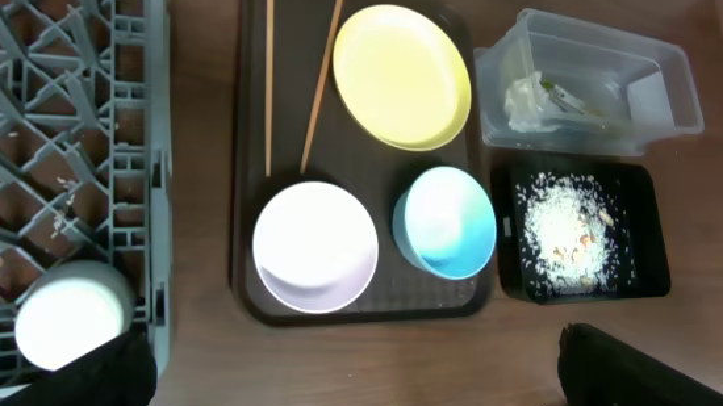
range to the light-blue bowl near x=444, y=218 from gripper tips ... 413 mm.
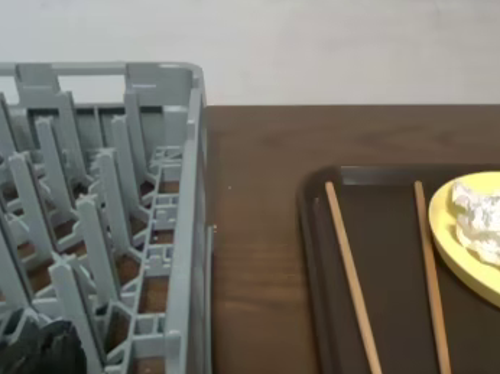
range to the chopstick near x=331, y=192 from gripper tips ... 338 mm.
